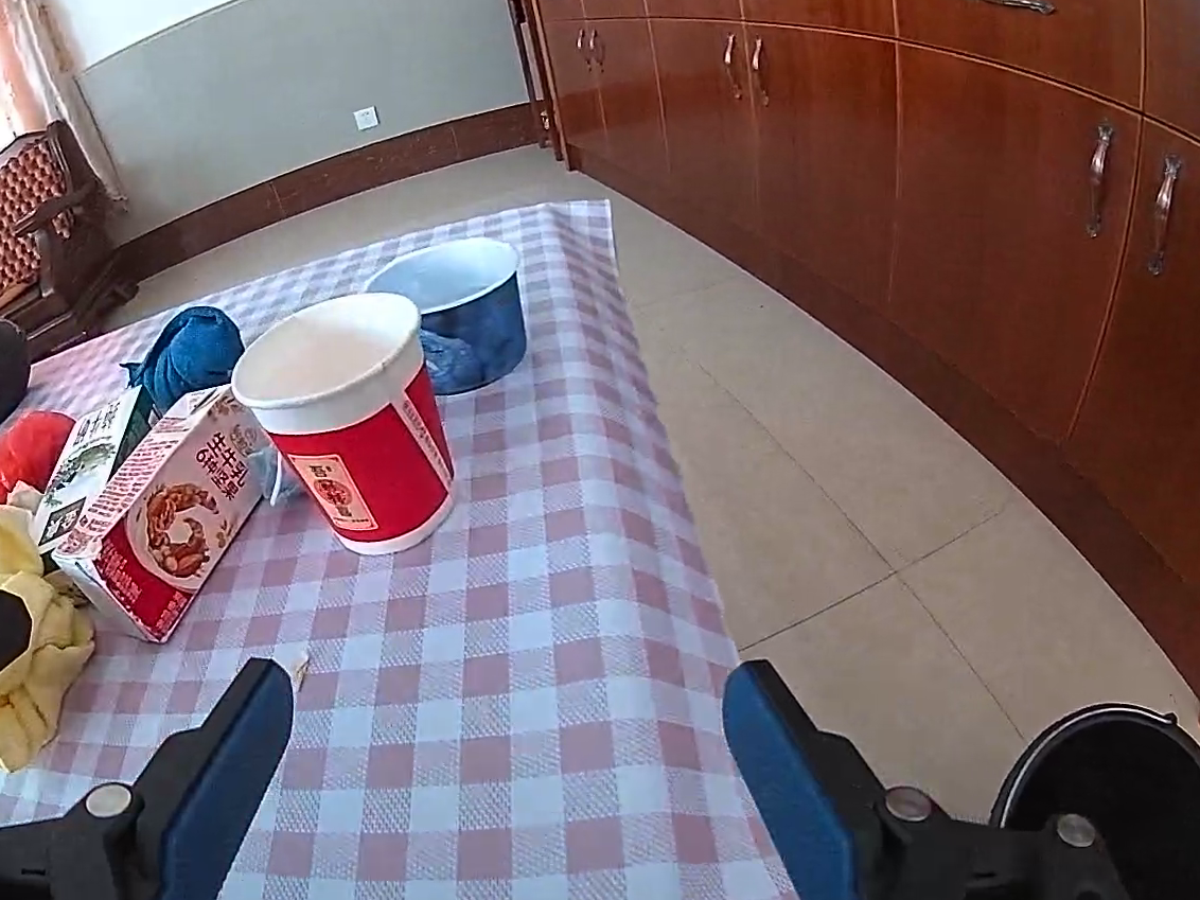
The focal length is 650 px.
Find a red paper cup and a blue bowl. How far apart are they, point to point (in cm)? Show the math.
Red paper cup: pixel (336, 381), depth ≈ 20.2 cm
Blue bowl: pixel (454, 333), depth ≈ 29.1 cm
Offset in the image plane ≈ 4.8 cm
Depth offset = 29.1 − 20.2 = 8.9 cm
Total distance = √(offset in the image plane² + depth offset²) = √(4.8² + 8.9²) = 10.1 cm
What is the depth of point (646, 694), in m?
0.18
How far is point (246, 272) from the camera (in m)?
2.04
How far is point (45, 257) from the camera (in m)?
1.69
